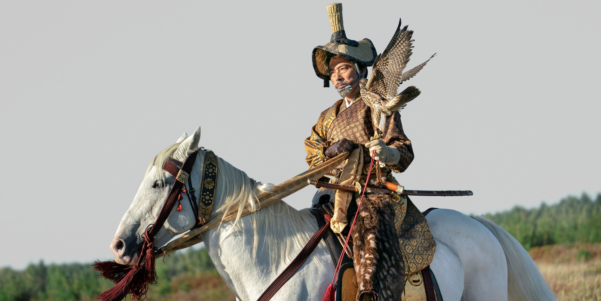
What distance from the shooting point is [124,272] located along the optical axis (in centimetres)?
803

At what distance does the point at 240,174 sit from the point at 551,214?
33345 millimetres

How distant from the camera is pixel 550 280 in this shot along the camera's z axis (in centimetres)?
2086

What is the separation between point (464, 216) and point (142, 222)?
11.6 ft

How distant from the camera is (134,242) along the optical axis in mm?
7516

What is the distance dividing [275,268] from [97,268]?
5.03ft

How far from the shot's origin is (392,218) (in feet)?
26.8

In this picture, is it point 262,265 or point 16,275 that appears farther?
point 16,275

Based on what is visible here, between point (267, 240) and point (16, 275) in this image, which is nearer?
point (267, 240)

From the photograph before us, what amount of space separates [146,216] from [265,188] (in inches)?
39.0

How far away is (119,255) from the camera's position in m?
7.43

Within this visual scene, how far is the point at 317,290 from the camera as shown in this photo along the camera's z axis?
741cm

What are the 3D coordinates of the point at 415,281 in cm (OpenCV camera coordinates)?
(95, 108, 813)

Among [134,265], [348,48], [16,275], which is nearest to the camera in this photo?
[134,265]

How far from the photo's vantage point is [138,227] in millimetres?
7535

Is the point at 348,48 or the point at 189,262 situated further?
the point at 189,262

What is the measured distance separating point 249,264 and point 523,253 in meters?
3.45

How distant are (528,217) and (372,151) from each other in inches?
1309

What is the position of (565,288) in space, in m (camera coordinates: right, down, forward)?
(5.16, 2.68, 19.19)

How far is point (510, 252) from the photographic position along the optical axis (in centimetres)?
966

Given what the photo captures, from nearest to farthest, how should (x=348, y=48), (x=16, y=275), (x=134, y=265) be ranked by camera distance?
(x=134, y=265), (x=348, y=48), (x=16, y=275)

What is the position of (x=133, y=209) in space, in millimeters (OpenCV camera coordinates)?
(-1288, 456, 7609)

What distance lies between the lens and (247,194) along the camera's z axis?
782 centimetres
